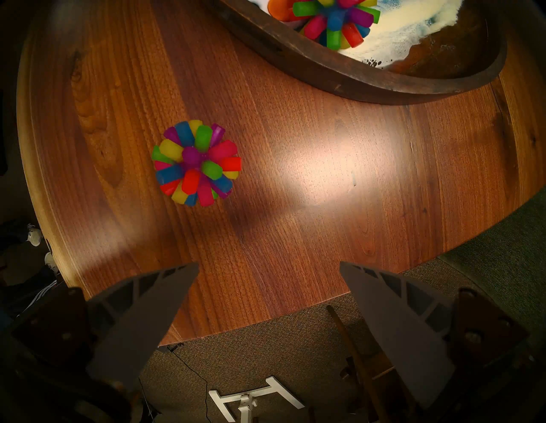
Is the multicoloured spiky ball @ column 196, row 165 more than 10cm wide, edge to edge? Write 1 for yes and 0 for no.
0
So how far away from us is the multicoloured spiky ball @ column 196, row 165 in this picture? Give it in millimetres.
154
